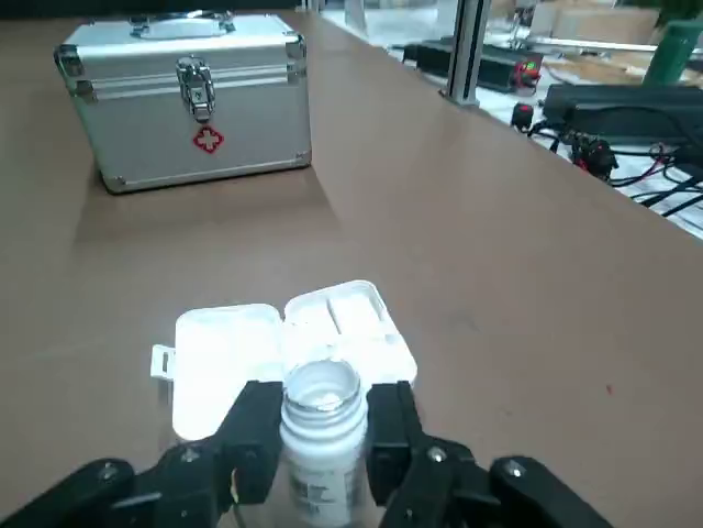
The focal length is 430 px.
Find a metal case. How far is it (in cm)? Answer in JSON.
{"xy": [143, 109], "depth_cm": 45.0}
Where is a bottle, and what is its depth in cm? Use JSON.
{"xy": [322, 457], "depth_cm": 11.8}
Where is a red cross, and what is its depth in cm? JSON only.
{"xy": [207, 139], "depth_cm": 49.1}
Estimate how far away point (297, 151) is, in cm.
53.7
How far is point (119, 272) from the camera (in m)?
0.39
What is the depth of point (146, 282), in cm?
38.1
